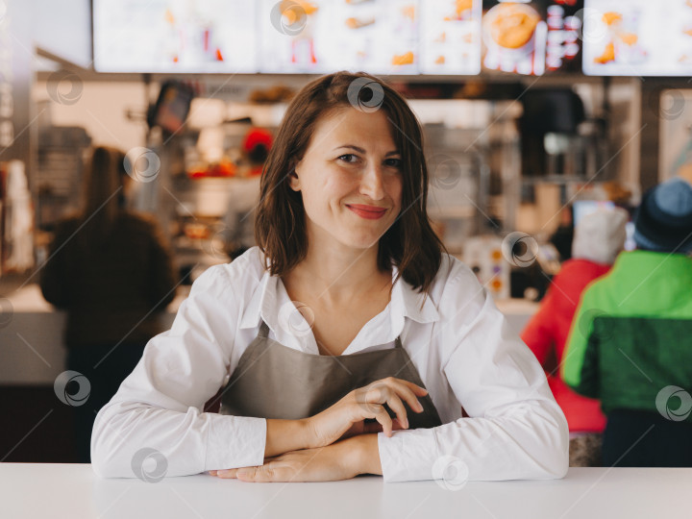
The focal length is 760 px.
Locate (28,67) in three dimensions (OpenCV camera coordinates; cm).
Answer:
(-157, -95, 375)

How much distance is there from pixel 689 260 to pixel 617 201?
188 cm

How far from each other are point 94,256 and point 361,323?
187 centimetres

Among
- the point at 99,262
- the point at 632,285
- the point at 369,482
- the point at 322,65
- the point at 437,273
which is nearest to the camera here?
the point at 369,482

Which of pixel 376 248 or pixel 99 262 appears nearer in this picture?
pixel 376 248

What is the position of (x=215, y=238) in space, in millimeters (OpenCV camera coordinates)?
(-676, -107, 3928)

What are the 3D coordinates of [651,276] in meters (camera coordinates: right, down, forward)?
(0.81, 0.04, 1.99)

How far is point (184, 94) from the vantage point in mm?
3867

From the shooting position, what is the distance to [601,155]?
4015 mm

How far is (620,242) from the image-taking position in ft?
8.22

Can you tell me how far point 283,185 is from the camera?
157 cm

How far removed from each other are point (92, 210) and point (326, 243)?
1766mm

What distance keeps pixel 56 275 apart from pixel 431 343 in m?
2.14

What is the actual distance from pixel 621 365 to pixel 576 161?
217 cm

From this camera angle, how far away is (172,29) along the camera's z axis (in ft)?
12.3

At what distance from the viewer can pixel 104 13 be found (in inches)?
148

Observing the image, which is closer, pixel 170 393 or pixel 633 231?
pixel 170 393

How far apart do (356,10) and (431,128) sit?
0.70 m

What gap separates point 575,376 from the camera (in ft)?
6.84

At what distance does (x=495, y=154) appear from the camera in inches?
161

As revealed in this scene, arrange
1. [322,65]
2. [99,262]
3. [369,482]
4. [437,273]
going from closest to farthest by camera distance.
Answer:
[369,482] < [437,273] < [99,262] < [322,65]

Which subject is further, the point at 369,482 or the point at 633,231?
the point at 633,231

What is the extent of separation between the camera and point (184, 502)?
1.06m
